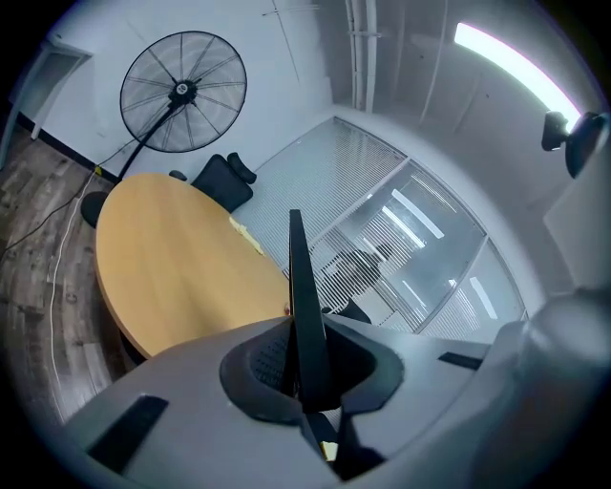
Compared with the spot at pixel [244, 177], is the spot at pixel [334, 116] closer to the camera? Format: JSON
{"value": false}
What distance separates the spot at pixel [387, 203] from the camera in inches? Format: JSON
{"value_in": 44.6}
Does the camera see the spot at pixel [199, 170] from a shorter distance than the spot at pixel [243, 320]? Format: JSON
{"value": false}
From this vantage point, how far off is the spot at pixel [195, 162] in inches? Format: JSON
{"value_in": 43.1}
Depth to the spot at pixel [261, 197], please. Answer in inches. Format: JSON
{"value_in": 53.8}
